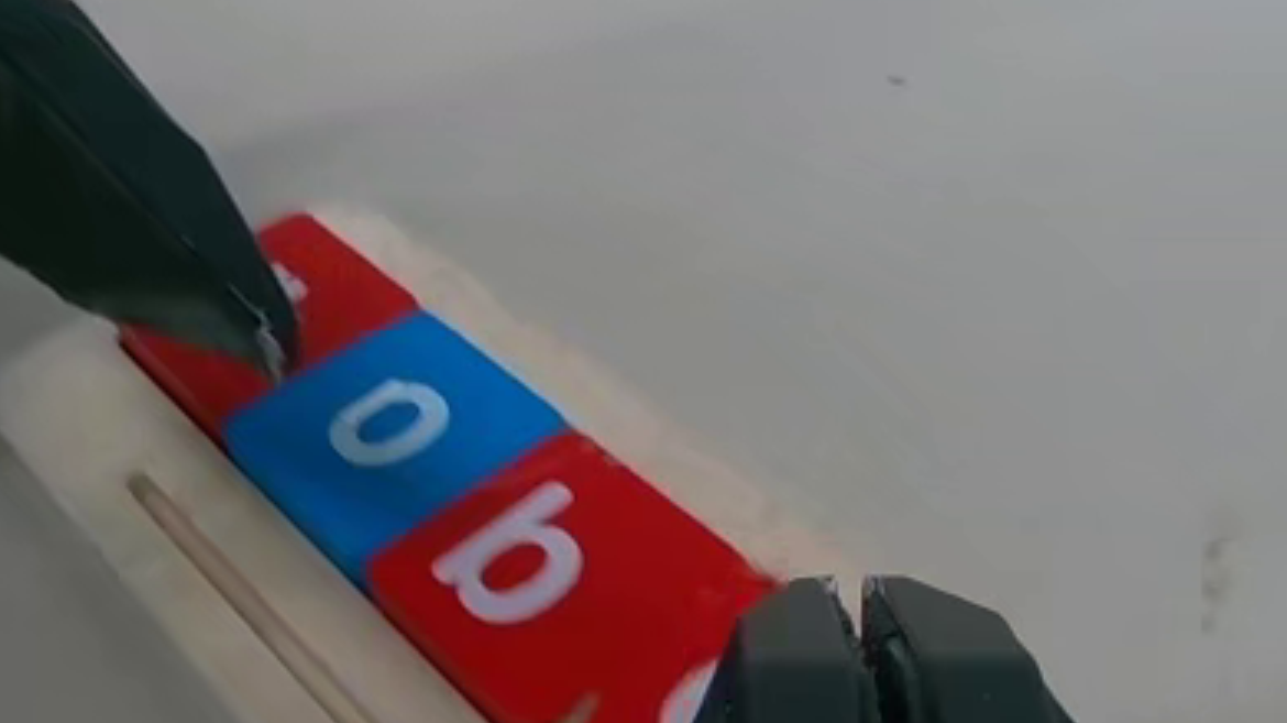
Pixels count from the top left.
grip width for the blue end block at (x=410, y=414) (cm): 3
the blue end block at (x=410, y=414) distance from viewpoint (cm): 16
